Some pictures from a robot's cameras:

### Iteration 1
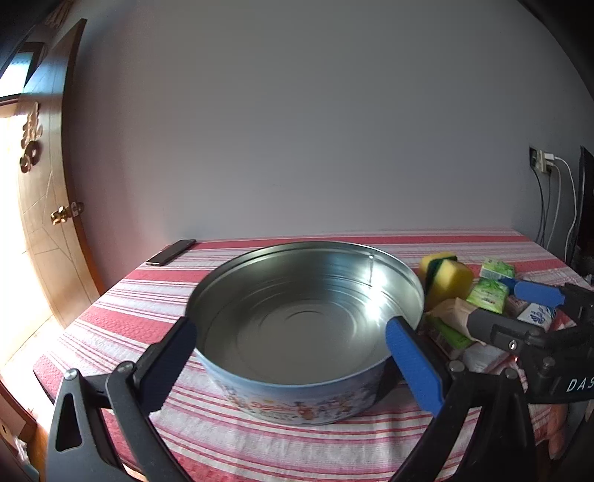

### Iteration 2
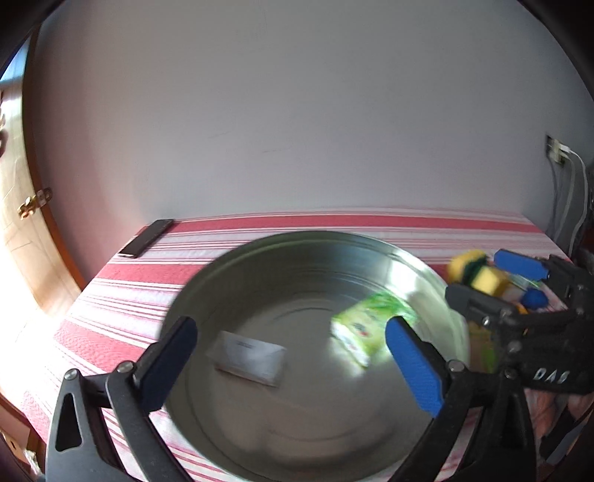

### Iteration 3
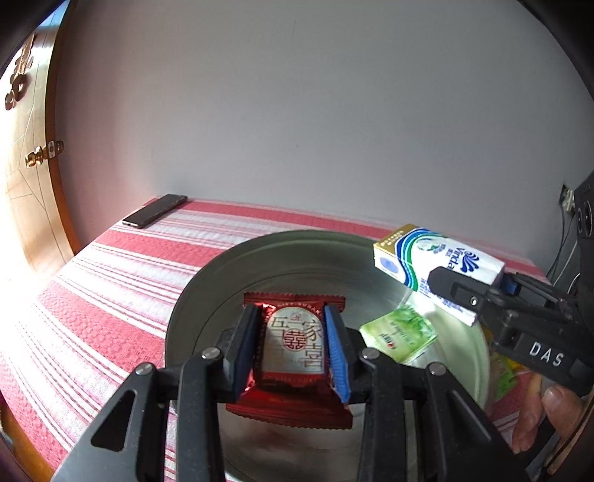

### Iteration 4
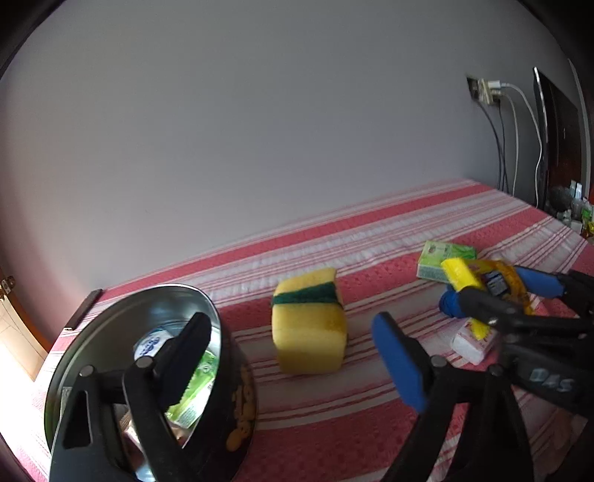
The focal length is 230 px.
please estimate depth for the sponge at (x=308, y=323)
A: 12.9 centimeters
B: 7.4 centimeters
A
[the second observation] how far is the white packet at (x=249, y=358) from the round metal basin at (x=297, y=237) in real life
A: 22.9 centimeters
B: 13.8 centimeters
B
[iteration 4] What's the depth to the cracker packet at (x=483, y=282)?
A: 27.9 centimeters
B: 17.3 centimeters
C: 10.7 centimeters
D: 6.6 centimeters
C
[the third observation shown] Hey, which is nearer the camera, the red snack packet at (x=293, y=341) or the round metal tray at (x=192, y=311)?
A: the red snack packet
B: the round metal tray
A
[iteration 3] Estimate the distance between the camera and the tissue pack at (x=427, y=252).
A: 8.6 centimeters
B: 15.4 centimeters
B
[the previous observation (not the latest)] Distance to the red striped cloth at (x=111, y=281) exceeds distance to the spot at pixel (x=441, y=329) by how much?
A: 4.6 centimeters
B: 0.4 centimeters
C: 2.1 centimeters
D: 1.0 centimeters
A
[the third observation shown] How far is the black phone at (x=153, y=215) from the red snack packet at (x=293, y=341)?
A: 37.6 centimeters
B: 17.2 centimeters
A
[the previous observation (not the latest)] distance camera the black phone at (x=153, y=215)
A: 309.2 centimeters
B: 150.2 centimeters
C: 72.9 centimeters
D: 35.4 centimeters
D
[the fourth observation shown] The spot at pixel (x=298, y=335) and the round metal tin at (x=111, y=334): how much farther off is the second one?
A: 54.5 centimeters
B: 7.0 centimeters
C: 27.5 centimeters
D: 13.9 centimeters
B
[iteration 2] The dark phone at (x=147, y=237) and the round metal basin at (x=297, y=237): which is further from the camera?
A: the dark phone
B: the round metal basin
A
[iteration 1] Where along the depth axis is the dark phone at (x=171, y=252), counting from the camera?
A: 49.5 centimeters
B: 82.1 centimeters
A
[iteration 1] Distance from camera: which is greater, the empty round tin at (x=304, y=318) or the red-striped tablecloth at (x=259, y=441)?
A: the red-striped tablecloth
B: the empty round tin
B
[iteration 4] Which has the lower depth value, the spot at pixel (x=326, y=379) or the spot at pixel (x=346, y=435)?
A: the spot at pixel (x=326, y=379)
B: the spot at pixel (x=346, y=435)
B
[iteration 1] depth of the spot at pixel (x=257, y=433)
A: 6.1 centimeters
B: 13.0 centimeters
B
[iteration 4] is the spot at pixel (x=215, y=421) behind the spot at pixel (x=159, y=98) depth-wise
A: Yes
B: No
B
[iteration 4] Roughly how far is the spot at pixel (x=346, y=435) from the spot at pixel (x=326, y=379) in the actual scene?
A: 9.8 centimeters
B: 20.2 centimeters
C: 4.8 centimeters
C
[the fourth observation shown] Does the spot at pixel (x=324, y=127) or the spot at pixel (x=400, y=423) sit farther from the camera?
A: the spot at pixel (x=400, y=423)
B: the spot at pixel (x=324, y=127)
B
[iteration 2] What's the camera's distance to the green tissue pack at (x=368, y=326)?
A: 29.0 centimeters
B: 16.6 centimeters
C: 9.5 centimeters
B
